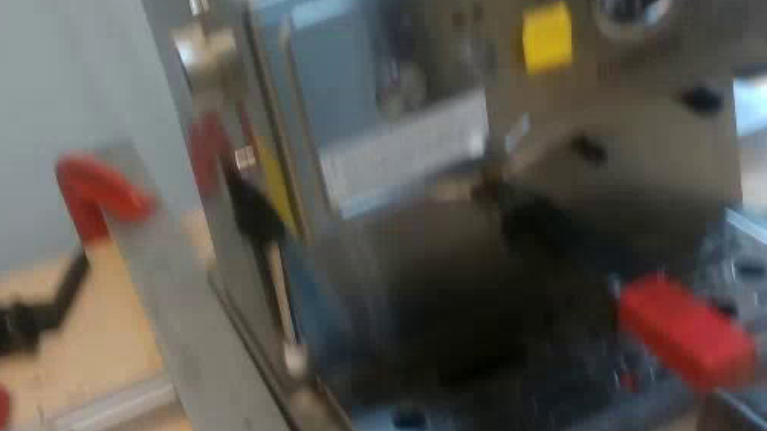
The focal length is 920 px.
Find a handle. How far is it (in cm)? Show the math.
Location: (682, 326)
Endpoints: (662, 363), (708, 302)
Apparent size = sqrt((708 - 662)**2 + (363 - 302)**2) = 76 px
Physical size ~ 2.7 cm
Depth = focal length * physical size / apparent size = 920 * 2.7 / 76 = 32.7 cm
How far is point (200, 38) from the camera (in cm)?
37.8
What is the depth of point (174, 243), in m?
0.718
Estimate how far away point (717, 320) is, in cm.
32.0
